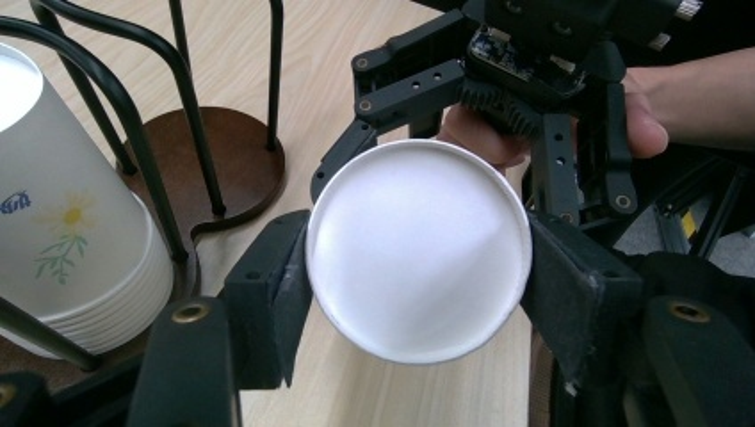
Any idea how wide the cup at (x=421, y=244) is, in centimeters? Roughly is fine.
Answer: Roughly 5 cm
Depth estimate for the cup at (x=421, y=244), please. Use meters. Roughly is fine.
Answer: Roughly 0.09 m
